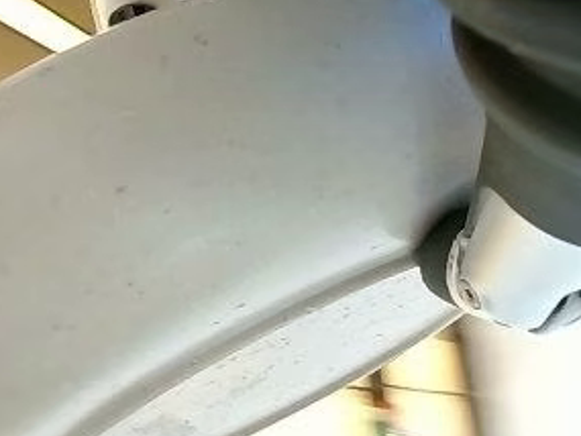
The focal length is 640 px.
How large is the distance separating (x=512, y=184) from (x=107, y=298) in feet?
0.203

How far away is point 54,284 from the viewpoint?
97 millimetres

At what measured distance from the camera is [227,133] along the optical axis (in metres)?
0.092

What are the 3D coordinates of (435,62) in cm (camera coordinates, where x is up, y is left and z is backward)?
(2.3, -2.1, -9.4)

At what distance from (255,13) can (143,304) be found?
1.88 inches

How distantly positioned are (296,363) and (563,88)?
161 millimetres

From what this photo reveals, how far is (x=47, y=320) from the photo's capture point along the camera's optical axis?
100mm

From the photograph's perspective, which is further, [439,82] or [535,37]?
[439,82]

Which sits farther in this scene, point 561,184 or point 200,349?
point 200,349

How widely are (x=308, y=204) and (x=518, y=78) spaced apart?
0.141 feet

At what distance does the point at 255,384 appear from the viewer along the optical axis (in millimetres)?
213

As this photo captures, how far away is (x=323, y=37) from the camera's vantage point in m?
0.091

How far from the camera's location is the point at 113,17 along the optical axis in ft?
0.478

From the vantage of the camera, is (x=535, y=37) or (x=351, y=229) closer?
(x=535, y=37)

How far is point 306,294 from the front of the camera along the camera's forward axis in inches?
4.43

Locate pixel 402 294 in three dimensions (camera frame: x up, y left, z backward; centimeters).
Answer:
(-2.1, -3.1, -18.2)

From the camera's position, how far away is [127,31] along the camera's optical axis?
0.294ft

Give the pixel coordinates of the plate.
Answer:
(113, 276)
